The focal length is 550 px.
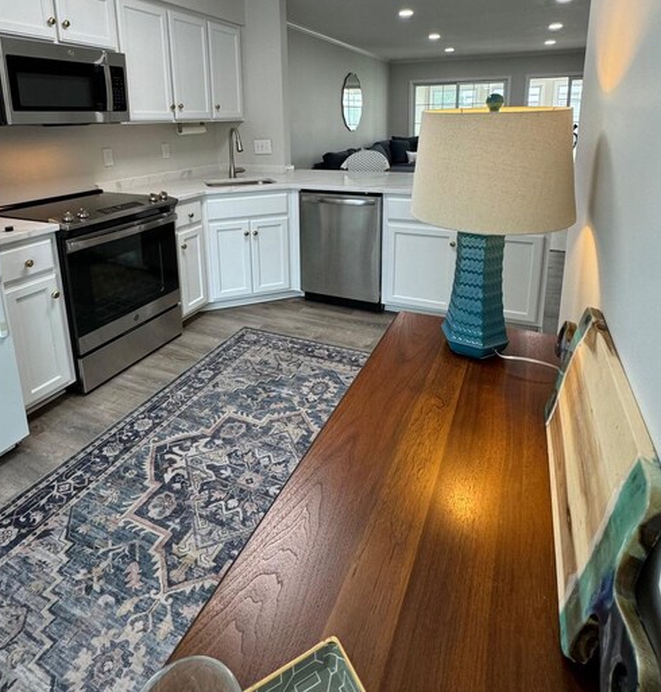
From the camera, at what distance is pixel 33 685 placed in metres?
1.37

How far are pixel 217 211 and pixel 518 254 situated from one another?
6.65 ft

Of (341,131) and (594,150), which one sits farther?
(341,131)

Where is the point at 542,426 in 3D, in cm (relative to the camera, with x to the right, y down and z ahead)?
(41, 16, 111)

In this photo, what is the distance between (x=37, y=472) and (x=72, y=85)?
79.9 inches

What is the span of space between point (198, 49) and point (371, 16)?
2.86m

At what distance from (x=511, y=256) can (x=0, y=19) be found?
301cm

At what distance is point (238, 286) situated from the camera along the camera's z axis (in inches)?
161

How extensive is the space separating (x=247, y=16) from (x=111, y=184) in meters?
1.88

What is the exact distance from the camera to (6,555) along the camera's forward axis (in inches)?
70.2

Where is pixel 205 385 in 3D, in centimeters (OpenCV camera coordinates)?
(-67, 21, 295)

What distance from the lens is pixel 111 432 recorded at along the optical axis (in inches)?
98.4

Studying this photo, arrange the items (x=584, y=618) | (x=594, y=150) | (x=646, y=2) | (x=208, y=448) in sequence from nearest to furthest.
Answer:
1. (x=584, y=618)
2. (x=646, y=2)
3. (x=594, y=150)
4. (x=208, y=448)

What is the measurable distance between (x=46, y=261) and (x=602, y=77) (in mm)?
2319

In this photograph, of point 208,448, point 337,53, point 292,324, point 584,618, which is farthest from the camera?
point 337,53

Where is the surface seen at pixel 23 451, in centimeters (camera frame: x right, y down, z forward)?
(-133, 46, 235)

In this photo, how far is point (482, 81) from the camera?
10.3 m

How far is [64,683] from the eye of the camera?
1.38 metres

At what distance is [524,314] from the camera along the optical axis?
3.57 m

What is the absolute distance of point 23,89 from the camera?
8.54ft

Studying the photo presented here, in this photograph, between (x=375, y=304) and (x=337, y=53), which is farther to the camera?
(x=337, y=53)

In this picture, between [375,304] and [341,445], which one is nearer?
[341,445]

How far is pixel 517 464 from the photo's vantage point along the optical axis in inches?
39.1
